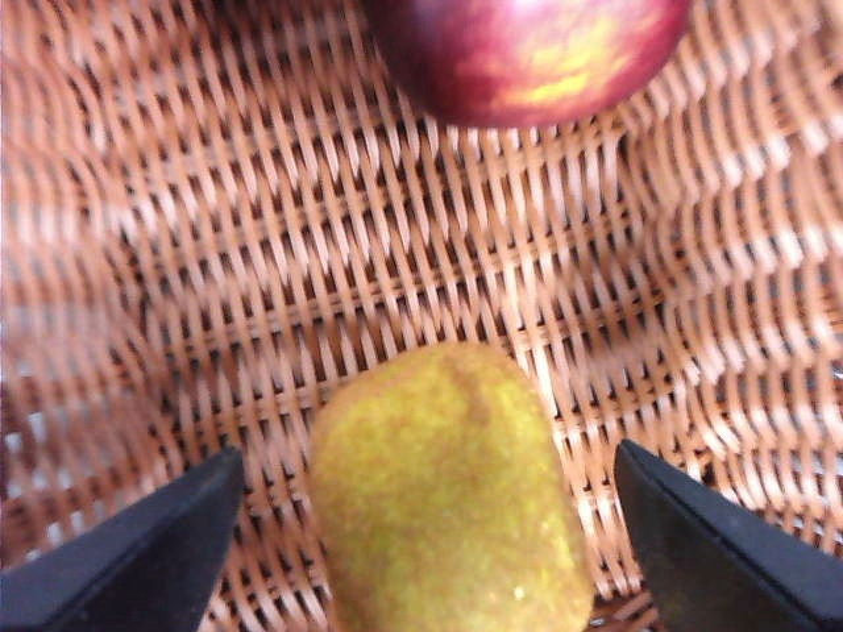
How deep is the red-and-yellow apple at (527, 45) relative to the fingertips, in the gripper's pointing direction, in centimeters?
1.0 centimeters
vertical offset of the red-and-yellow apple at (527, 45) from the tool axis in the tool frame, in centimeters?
7.9 centimeters up
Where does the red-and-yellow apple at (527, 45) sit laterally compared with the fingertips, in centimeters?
1.6 centimeters to the right
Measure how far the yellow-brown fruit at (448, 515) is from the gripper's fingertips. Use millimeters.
17 millimeters
